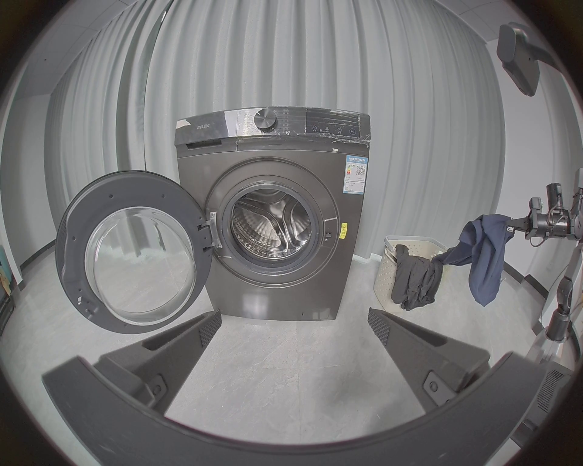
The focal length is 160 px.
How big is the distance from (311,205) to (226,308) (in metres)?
0.620

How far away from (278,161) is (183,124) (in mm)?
331

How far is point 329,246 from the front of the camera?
0.528m

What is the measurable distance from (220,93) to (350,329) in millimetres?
1522

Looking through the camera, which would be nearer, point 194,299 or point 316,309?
point 194,299

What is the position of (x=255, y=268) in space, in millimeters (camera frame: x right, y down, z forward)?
(-137, 137, 582)

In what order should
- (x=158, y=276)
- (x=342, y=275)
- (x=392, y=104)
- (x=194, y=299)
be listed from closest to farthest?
(x=158, y=276) < (x=194, y=299) < (x=342, y=275) < (x=392, y=104)

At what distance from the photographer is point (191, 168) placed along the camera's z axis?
0.425 m

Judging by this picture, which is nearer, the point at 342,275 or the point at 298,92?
the point at 342,275

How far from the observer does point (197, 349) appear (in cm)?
6.6

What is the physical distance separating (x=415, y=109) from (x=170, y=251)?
1.526 meters

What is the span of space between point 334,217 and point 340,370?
1.956ft

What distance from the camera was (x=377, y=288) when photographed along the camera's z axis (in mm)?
833

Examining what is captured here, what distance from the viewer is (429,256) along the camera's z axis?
78.7 centimetres

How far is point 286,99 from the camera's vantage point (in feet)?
2.467

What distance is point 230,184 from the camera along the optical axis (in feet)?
1.503

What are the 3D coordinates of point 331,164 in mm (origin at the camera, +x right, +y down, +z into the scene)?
(111, -192, 415)

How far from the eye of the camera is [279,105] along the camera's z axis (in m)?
0.787

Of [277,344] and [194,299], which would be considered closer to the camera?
[194,299]

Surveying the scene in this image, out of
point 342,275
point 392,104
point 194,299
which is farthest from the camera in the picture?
point 392,104

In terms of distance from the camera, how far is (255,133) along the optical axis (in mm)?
377

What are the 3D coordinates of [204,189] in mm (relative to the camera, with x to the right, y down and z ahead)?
(-276, -137, 455)

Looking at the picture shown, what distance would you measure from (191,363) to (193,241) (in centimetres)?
45.6
